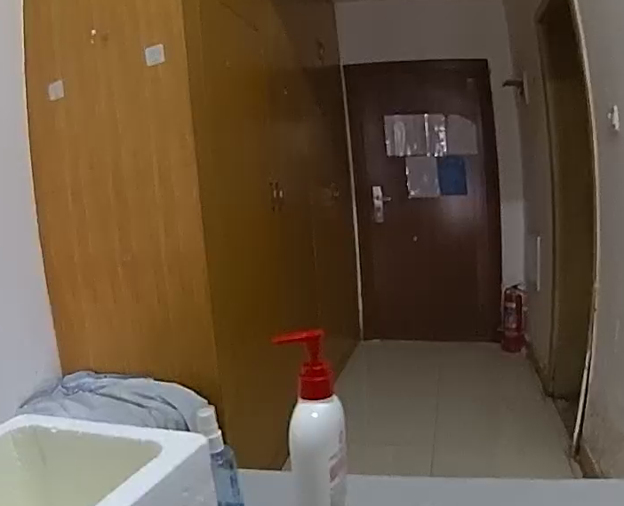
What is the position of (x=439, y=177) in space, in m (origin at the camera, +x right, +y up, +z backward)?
(0.905, 0.571, -3.830)

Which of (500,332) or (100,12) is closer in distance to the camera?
(100,12)

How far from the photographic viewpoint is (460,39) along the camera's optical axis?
369.7 cm

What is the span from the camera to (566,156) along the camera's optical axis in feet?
8.32

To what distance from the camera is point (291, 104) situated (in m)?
2.53

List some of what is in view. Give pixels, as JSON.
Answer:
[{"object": "small blue spray bottle", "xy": [228, 489]}]

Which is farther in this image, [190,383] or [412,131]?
[412,131]

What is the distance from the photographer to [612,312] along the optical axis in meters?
1.71

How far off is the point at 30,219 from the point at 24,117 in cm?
35.3

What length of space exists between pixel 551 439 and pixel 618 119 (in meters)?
1.44

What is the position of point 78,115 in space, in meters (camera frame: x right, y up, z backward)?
(-0.703, 0.465, -1.570)

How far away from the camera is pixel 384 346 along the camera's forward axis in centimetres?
389.4

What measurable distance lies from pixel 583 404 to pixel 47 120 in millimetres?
2243

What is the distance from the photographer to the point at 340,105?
3746mm

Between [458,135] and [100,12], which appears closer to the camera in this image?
[100,12]

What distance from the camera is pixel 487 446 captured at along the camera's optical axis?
218.6 cm

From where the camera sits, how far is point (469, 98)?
3.72 m

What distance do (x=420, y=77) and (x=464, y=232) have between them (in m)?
1.16
